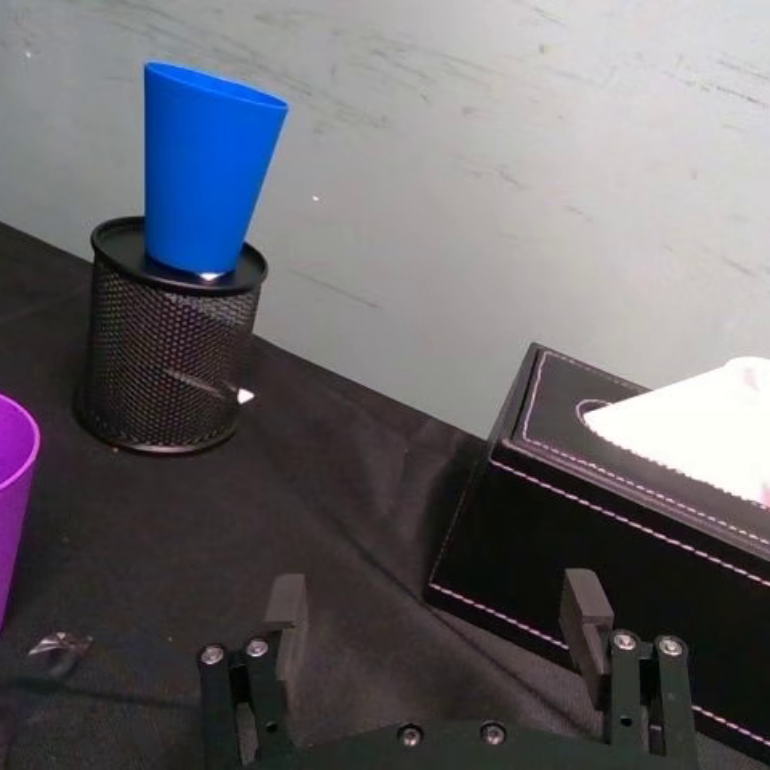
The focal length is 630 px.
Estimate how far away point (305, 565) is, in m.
0.285
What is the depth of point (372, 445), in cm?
39.0
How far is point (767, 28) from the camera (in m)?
0.501
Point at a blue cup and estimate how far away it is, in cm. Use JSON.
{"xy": [214, 129], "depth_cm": 25.8}
